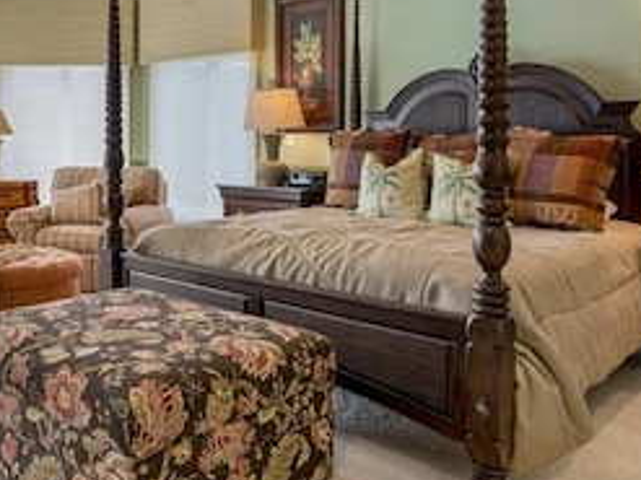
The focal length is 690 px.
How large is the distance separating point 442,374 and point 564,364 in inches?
17.6

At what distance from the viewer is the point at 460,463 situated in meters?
2.72

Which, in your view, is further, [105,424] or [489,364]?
[489,364]

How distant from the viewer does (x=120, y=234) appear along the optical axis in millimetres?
3542

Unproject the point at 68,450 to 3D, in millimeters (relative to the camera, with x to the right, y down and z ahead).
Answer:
(-741, 602, 2012)

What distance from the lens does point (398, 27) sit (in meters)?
4.93

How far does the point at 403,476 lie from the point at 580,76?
2.76 metres

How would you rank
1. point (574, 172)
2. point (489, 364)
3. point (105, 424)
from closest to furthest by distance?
point (105, 424) → point (489, 364) → point (574, 172)

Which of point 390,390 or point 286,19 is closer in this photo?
point 390,390

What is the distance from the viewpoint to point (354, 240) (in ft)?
9.65

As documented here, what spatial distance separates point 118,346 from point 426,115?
3.10m

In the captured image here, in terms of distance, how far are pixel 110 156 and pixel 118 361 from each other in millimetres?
1734

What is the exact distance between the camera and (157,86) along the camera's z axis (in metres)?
6.45

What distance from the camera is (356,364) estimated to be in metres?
2.66

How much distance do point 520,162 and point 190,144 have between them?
3424mm

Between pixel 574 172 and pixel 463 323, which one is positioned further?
pixel 574 172

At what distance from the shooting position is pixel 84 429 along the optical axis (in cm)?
194

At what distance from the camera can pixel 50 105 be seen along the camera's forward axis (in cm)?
664

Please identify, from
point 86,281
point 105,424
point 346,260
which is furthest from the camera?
point 86,281

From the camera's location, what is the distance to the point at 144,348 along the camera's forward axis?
2134mm

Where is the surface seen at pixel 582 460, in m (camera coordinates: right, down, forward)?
(0.92, 0.78, 2.80)

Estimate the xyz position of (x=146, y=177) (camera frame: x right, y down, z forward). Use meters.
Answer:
(-1.52, -0.55, 5.80)

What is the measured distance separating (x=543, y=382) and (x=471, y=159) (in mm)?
1783
